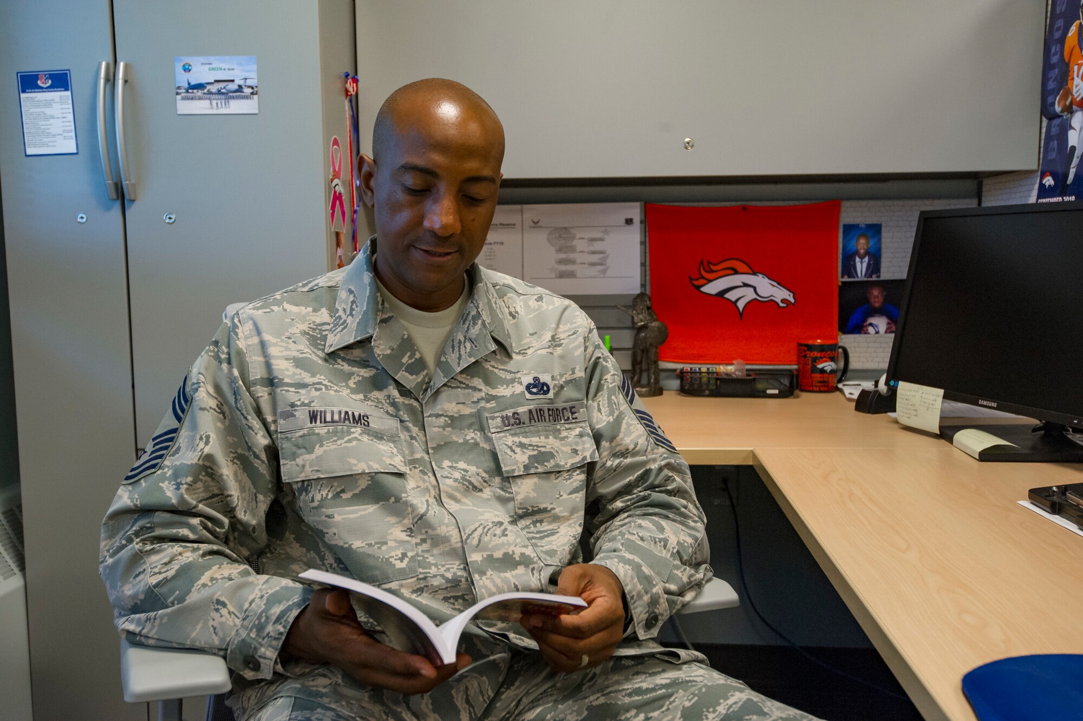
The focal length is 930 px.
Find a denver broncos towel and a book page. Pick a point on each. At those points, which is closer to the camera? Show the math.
Denver broncos towel: pixel (744, 280), depth ≈ 200.3 cm
Book page: pixel (392, 617), depth ≈ 99.3 cm
Depths: 99.3 < 200.3
Answer: book page
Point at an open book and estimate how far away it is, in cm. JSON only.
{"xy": [446, 634], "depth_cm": 90.9}
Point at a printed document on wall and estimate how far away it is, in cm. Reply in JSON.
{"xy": [582, 248], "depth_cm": 199.1}
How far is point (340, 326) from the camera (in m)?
1.192
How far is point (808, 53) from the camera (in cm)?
172.6
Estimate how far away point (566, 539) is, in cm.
119.5
